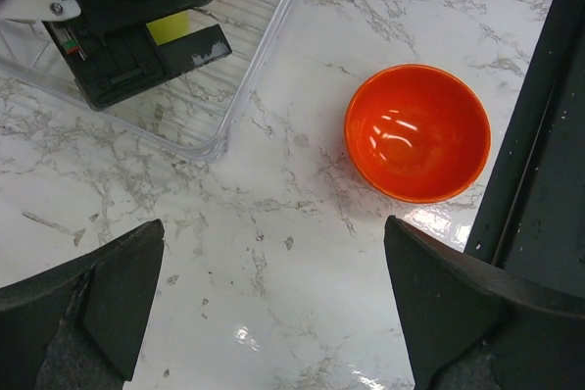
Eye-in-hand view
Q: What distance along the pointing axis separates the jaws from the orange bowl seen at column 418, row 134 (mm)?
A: Close to 158mm.
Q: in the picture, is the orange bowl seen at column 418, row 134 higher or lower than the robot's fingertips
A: In the picture, the orange bowl seen at column 418, row 134 appears higher than the robot's fingertips.
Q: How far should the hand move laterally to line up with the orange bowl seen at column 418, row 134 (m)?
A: It's 0.123m right.
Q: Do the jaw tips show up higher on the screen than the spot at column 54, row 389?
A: Yes.
